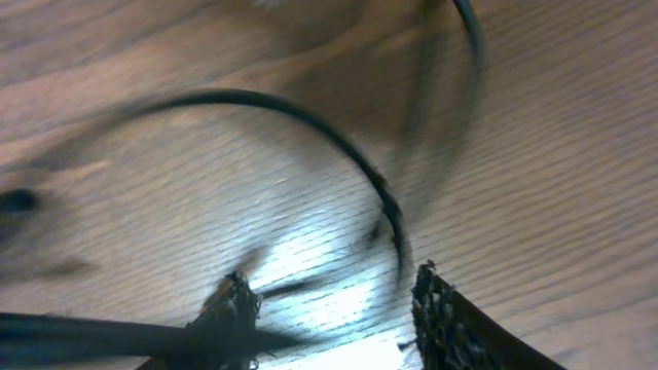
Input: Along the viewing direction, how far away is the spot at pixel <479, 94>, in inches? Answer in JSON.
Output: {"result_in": 6.2}
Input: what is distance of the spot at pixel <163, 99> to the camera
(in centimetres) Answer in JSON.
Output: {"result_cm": 15.9}
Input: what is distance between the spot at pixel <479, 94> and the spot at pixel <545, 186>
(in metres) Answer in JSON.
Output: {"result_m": 0.057}
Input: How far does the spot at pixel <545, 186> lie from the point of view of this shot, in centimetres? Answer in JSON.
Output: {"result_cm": 16.4}
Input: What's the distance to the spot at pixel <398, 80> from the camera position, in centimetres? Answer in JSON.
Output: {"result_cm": 15.6}
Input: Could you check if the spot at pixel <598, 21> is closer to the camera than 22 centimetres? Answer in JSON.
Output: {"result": true}
